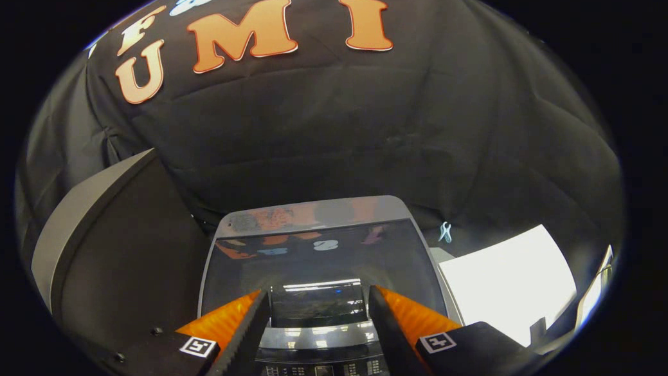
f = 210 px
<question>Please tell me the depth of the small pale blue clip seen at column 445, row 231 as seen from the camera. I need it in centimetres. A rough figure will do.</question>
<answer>The camera sees the small pale blue clip seen at column 445, row 231 at a depth of 117cm.</answer>
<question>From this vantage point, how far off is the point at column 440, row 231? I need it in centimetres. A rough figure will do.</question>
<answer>The distance from the camera to the point at column 440, row 231 is 120cm.</answer>
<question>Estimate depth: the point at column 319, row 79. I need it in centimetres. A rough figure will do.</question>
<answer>The point at column 319, row 79 appears at a camera distance of 64cm.</answer>
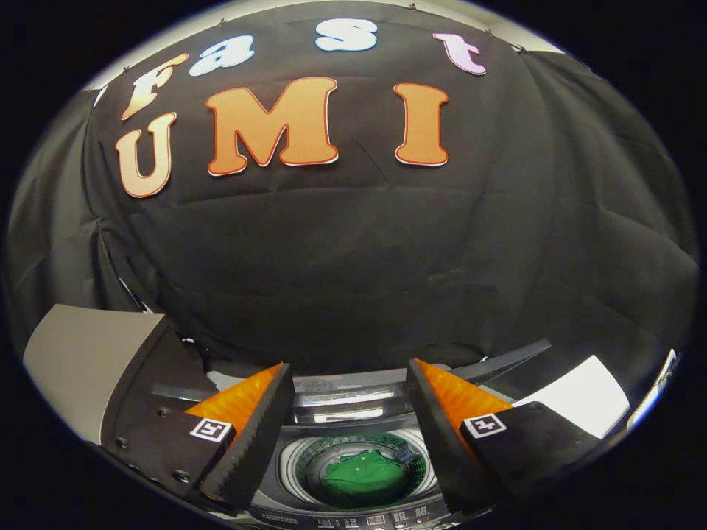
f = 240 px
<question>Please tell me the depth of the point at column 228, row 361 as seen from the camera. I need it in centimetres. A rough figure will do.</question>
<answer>The camera sees the point at column 228, row 361 at a depth of 104cm.</answer>
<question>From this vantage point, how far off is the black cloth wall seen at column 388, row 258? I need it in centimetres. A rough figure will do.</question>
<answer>The distance from the camera to the black cloth wall seen at column 388, row 258 is 77cm.</answer>
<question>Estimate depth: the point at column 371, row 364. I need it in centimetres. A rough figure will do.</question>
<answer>The point at column 371, row 364 appears at a camera distance of 101cm.</answer>
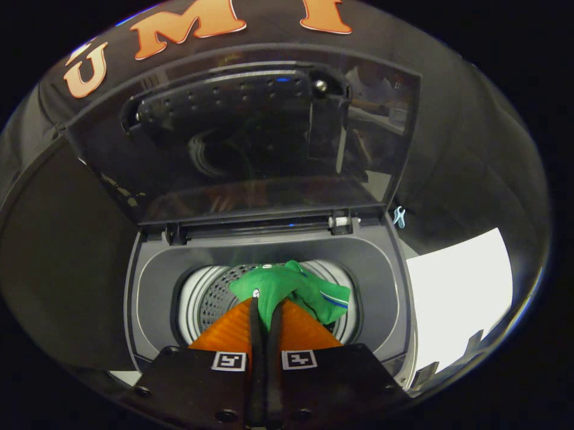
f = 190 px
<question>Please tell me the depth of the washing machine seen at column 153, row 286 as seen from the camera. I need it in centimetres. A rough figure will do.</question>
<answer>The camera sees the washing machine seen at column 153, row 286 at a depth of 20cm.</answer>
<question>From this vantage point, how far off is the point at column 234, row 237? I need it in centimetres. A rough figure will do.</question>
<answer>The distance from the camera to the point at column 234, row 237 is 27cm.</answer>
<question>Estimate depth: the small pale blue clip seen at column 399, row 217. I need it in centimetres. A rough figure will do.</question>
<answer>The small pale blue clip seen at column 399, row 217 appears at a camera distance of 109cm.</answer>
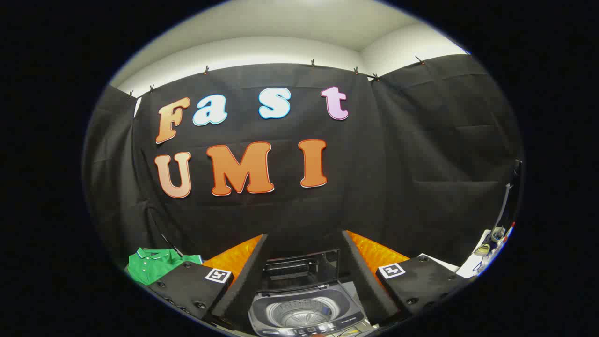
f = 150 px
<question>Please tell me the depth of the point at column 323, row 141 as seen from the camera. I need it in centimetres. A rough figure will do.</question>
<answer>The camera sees the point at column 323, row 141 at a depth of 93cm.</answer>
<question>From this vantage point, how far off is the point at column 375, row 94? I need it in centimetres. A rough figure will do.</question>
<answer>The distance from the camera to the point at column 375, row 94 is 108cm.</answer>
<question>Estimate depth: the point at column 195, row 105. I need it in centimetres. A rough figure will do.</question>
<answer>The point at column 195, row 105 appears at a camera distance of 68cm.</answer>
